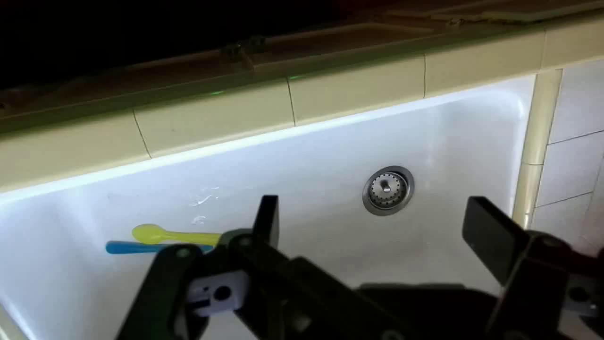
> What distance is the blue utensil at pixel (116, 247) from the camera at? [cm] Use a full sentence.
The blue utensil at pixel (116, 247) has a depth from the camera of 58.1 cm.
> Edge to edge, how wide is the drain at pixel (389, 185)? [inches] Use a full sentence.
From the image, the width of the drain at pixel (389, 185) is estimated at 4.3 in.
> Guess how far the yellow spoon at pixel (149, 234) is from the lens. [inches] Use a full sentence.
The z-distance from the camera to the yellow spoon at pixel (149, 234) is 23.2 in.
